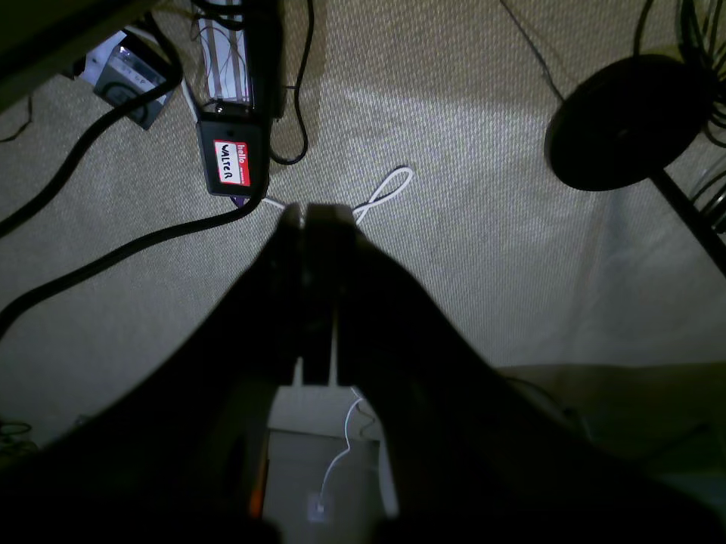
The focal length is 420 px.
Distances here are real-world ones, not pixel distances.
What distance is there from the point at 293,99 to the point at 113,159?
1.077 feet

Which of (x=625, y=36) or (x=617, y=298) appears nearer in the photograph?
(x=625, y=36)

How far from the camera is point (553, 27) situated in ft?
1.718

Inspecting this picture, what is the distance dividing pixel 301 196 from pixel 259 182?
0.330 feet

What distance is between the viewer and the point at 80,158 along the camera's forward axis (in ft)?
2.124

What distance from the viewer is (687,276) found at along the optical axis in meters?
0.844

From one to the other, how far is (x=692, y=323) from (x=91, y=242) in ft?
4.114

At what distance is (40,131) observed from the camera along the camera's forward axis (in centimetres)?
61.4

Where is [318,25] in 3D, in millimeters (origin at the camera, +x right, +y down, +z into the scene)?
(-56, -306, 510)

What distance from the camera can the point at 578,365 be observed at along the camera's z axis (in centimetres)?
104.7

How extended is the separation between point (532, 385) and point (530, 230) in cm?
53.4

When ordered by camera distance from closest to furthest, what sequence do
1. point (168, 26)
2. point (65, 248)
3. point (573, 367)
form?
point (168, 26), point (65, 248), point (573, 367)

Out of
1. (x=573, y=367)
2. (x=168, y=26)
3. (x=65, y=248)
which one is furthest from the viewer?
(x=573, y=367)

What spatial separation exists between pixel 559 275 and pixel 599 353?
0.308 meters

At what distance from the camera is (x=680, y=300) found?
0.889 meters

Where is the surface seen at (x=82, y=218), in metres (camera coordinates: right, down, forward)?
(-0.530, -0.101, 0.734)

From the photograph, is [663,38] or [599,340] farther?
[599,340]

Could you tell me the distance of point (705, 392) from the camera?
114.2cm

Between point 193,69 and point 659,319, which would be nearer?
point 193,69

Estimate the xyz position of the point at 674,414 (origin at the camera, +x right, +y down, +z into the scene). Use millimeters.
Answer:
(859, 397, 1227)

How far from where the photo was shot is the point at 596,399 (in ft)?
3.820

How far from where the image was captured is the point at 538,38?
1.750 ft

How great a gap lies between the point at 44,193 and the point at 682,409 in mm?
1614
